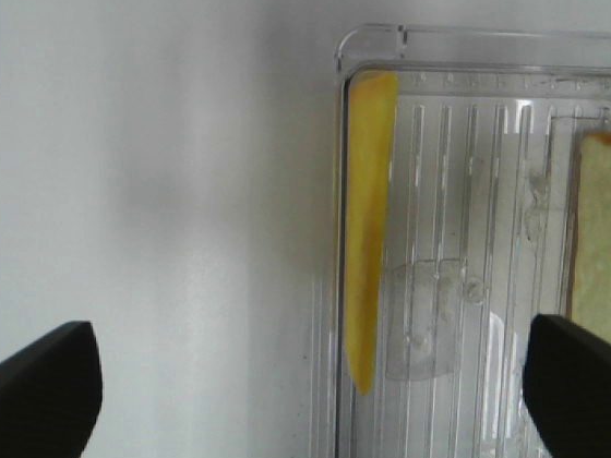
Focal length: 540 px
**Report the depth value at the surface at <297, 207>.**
I'd estimate 214 mm.

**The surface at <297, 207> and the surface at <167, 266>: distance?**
Somewhere around 56 mm.

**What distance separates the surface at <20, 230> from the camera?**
It's roughly 204 mm from the lens.

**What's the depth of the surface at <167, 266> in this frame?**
About 212 mm from the camera.

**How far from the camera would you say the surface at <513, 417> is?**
I'd say 239 mm.

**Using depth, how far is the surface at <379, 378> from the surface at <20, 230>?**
Close to 153 mm.

